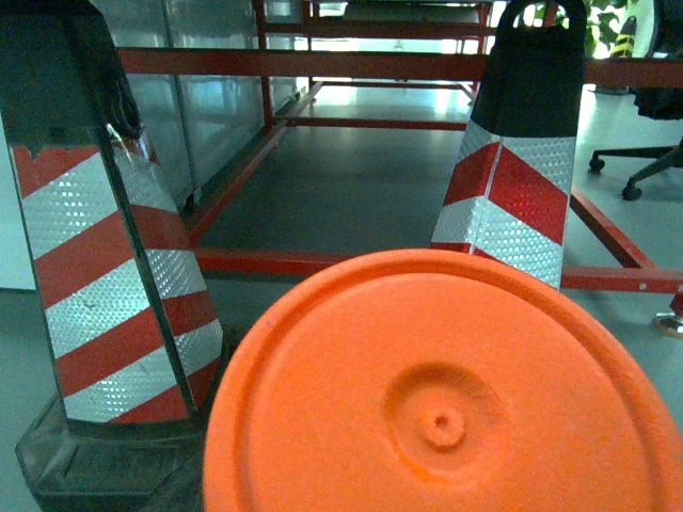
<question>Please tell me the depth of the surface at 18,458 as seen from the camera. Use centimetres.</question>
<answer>64.4 centimetres</answer>
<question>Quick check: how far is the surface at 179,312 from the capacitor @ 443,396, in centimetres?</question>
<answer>57.5 centimetres</answer>
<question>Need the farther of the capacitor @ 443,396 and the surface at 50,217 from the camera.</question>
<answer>the surface at 50,217</answer>
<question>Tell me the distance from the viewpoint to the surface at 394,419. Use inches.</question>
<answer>3.9 inches</answer>
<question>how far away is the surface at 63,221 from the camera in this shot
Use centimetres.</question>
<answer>50.7 centimetres</answer>
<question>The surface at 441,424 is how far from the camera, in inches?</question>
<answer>3.9 inches</answer>
